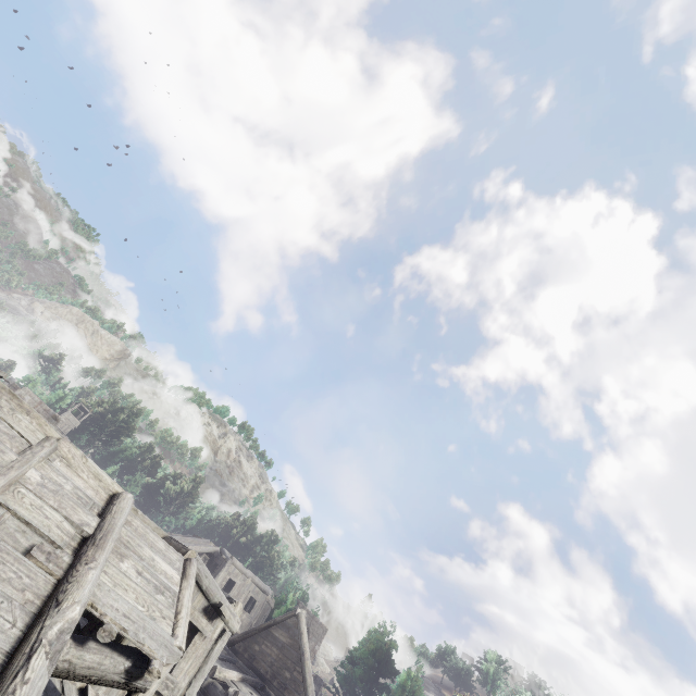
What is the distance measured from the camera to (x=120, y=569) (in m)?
7.12

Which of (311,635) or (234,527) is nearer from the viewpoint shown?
(311,635)

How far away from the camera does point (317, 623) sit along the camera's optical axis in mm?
44062

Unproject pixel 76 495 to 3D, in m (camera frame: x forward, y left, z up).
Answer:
(7.56, 5.90, -3.20)

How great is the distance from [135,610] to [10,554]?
2.50 metres

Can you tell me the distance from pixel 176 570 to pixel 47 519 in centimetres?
342

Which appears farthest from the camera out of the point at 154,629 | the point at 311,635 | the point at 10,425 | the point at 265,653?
the point at 311,635

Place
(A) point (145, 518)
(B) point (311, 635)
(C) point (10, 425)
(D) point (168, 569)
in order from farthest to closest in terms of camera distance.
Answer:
(B) point (311, 635), (A) point (145, 518), (D) point (168, 569), (C) point (10, 425)

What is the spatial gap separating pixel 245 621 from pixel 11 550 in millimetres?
26373

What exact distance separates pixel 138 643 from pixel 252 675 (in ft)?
45.2

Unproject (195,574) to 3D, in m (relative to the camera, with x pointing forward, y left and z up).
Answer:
(8.89, 3.90, -5.79)

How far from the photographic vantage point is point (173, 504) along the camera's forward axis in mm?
63500

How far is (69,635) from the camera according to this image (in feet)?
16.7

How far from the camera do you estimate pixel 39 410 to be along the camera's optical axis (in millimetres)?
31297

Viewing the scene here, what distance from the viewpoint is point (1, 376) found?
887 cm

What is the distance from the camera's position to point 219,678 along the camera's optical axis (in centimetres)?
1455

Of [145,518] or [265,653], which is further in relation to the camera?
[265,653]

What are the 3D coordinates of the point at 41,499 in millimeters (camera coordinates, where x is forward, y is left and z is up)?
(6633, 5835, -2891)

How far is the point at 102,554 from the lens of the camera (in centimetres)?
654

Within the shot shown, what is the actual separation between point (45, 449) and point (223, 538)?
83.0 meters

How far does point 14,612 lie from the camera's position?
4914 millimetres

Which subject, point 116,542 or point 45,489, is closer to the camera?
point 45,489

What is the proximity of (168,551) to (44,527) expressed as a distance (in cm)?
331
